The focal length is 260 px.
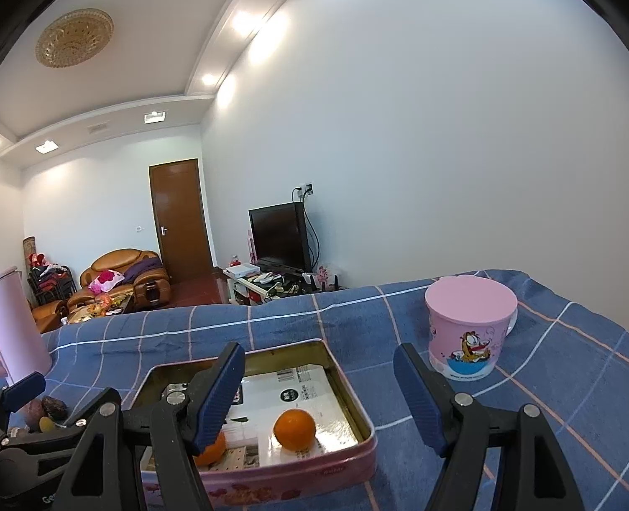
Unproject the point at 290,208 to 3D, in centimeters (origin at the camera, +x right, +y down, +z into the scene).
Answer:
(-15.1, -29.6, 160.7)

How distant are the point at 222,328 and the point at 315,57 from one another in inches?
67.93

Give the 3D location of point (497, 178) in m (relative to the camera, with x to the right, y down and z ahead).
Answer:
(0.645, -0.290, 0.717)

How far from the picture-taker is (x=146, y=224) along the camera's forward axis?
11.648ft

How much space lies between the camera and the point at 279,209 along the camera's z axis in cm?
172.5

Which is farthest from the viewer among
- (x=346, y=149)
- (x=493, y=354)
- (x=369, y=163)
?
(x=346, y=149)

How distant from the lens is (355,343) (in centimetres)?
29.5

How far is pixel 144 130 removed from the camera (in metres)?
3.325

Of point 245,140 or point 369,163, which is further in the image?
point 245,140

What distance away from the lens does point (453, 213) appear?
0.904 metres

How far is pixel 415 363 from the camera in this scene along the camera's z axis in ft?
0.273

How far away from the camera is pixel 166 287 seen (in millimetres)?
2898

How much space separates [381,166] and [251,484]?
4.109 ft

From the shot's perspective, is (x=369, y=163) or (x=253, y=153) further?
(x=253, y=153)

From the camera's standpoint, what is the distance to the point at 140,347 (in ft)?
0.962

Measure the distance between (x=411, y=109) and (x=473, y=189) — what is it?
1.446ft

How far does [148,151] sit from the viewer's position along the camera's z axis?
3451 millimetres

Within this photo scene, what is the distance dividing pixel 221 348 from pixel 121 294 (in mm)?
2405

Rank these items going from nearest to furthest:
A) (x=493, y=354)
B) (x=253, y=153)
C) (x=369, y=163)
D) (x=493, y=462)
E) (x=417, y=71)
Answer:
1. (x=493, y=462)
2. (x=493, y=354)
3. (x=417, y=71)
4. (x=369, y=163)
5. (x=253, y=153)

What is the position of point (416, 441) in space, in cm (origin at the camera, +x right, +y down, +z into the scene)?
(8.2, 14.6, 15.3)

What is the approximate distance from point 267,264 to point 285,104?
127.8cm

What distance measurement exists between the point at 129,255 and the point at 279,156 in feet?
9.398

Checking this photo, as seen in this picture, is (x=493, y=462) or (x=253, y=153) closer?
(x=493, y=462)
